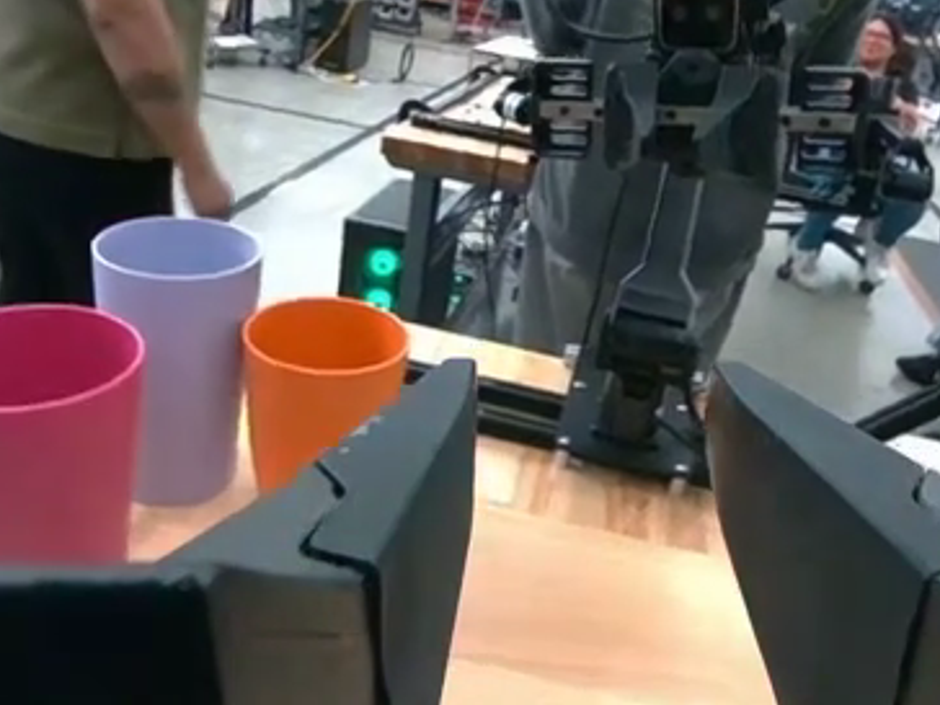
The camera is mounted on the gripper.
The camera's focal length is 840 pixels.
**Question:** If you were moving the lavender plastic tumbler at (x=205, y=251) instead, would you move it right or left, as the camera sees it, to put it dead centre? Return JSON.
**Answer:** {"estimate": "right"}

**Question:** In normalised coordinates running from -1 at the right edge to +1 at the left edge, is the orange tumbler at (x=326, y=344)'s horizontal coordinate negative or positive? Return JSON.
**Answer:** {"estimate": "positive"}

